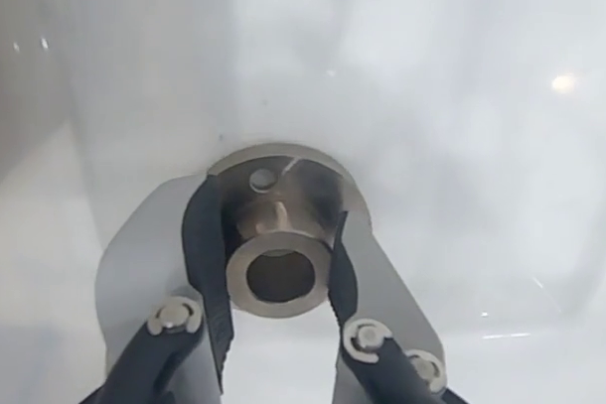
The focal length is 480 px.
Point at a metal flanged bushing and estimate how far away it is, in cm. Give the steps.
Location: (284, 198)
Endpoints: (281, 145), (306, 311)
Size in the image = √((306 - 281)² + (311 - 145)²) = 168 px
Actual size ≈ 4.8 cm
Distance = focal length · actual size / size in the image = 480 · 4.8 / 168 = 13.7 cm
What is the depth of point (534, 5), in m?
0.11
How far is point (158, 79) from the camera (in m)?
0.12
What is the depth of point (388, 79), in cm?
12.0
